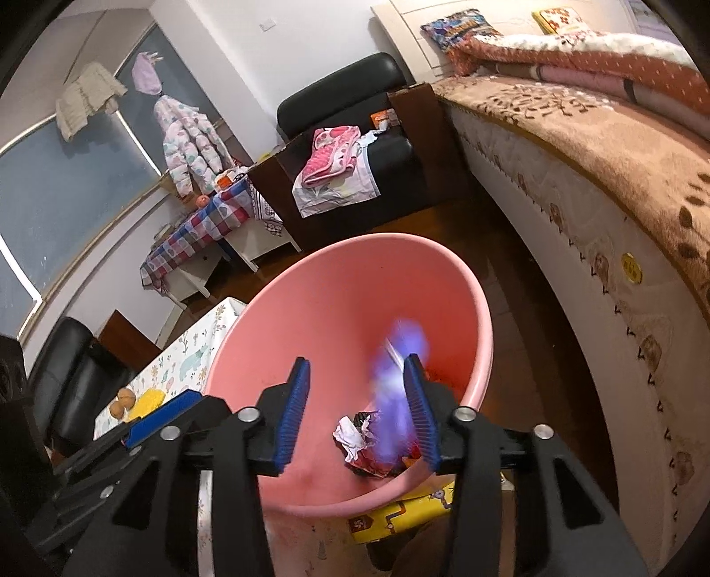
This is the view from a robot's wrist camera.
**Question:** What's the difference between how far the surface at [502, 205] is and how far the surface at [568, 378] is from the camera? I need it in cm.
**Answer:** About 31.2 centimeters

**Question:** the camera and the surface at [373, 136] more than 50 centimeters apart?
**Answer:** Yes

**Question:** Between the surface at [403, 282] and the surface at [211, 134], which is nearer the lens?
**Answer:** The surface at [403, 282]

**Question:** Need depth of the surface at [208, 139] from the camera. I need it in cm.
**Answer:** About 135.3 centimeters

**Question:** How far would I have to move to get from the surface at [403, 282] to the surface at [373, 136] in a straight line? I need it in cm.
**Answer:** About 111.9 centimeters

